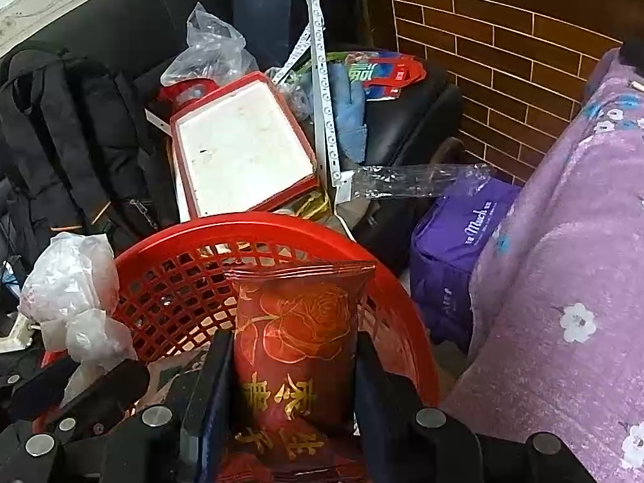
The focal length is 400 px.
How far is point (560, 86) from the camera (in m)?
0.603
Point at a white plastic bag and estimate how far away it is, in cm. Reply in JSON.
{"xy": [214, 53], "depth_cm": 79.8}
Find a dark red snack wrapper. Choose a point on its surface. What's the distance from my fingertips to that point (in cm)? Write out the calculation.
Where the fingertips would meet: at (290, 347), depth ≈ 12.9 cm
Dark red snack wrapper: at (296, 318), depth ≈ 10.5 cm
Ahead = object depth - fingertip depth = 10.5 - 12.9 = -2.4 cm
Right of the fingertips ≈ 0.1 cm
Down from the fingertips ≈ -1.5 cm
Total distance = sqrt(ahead^2 + right^2 + down^2) = sqrt((-2.4)^2 + 0.1^2 + (-1.5)^2) = 2.8 cm
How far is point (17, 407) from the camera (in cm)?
13.3
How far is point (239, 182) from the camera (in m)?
0.636
